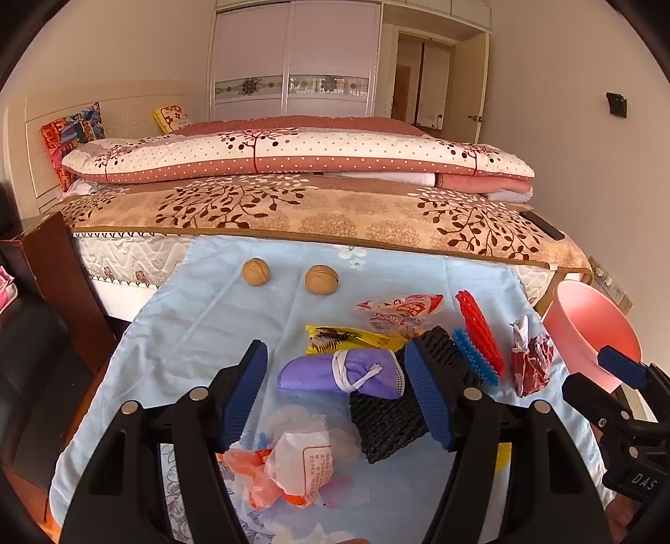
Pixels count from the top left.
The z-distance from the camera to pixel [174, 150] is 61.2 centimeters.
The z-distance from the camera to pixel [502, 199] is 67.7 centimeters.
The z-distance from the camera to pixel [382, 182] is 64.0 centimeters.
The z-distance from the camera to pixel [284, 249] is 36.7 centimeters.
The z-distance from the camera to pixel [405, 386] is 16.9 centimeters.
